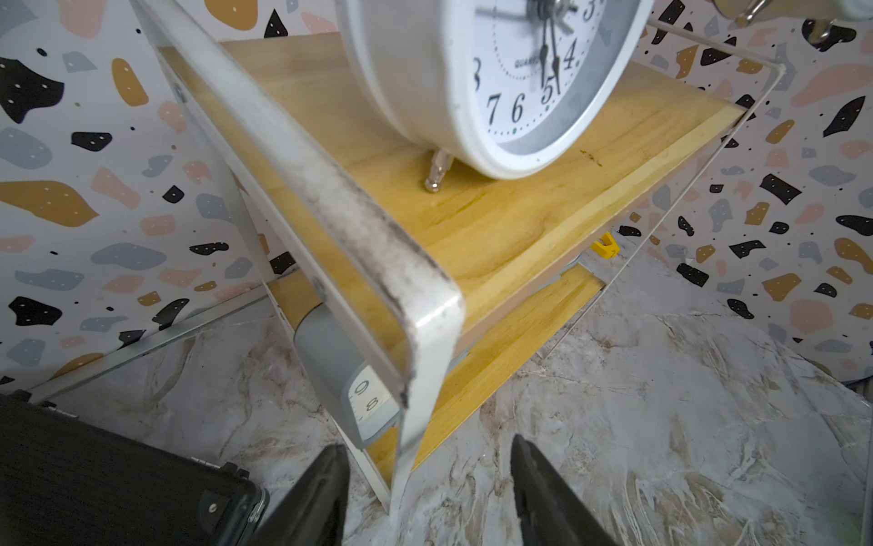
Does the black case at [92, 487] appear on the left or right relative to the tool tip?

Left, judging by the image.

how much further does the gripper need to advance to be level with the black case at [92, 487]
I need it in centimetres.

Approx. 9.5 centimetres.

